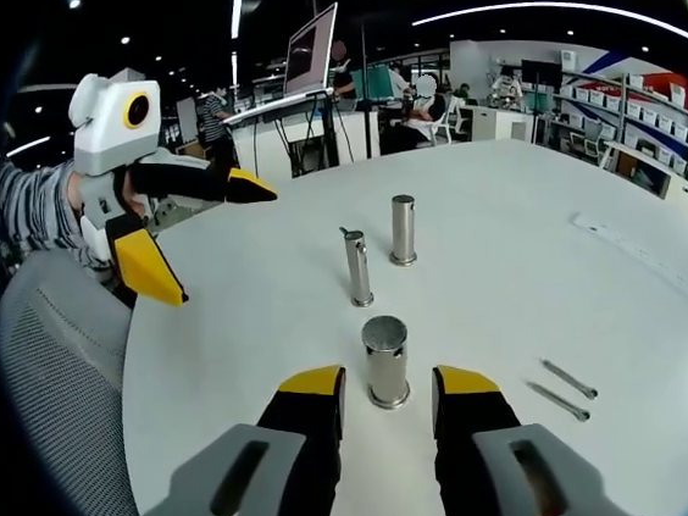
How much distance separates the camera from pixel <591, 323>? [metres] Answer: The depth is 0.138 m.
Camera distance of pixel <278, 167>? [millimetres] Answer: 1941 mm.
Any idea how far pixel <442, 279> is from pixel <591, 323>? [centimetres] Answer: Estimated: 14.9 cm.
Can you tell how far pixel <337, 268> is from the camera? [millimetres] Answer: Somewhere near 252 mm.
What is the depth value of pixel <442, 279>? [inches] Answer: Estimated at 8.6 in.
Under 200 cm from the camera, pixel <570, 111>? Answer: No
